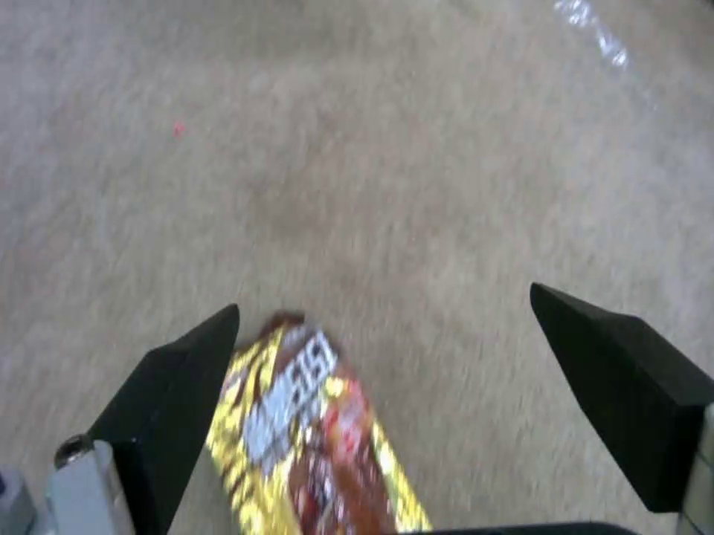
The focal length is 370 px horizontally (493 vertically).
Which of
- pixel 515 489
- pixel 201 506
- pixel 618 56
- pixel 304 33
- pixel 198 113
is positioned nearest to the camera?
pixel 201 506

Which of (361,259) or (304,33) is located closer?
(361,259)

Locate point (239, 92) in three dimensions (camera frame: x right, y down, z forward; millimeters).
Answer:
(-89, -97, 277)

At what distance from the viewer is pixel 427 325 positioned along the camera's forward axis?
0.236 metres

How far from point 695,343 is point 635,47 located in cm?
38.8

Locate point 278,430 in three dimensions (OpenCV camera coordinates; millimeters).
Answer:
(-37, 59, 171)

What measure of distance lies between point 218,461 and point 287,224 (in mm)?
116

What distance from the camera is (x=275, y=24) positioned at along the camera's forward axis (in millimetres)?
324

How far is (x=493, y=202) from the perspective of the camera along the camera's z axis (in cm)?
30.3

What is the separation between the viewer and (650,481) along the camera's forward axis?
78mm

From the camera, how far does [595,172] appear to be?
1.198 feet

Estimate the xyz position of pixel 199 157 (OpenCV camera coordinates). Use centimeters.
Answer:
(-10.4, -5.3, 24.2)

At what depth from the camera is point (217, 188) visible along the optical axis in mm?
236

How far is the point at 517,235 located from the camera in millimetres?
295

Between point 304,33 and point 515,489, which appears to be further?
point 304,33

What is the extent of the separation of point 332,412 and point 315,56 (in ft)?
0.779

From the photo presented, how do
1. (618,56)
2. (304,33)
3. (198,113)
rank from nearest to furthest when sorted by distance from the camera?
1. (198,113)
2. (304,33)
3. (618,56)

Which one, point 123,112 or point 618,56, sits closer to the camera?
point 123,112

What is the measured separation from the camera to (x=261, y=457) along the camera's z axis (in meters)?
0.165

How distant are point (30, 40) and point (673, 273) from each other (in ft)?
1.728

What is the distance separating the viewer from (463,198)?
0.296 meters

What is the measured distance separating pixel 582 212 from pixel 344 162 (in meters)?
0.222

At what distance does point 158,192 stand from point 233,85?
9.3cm
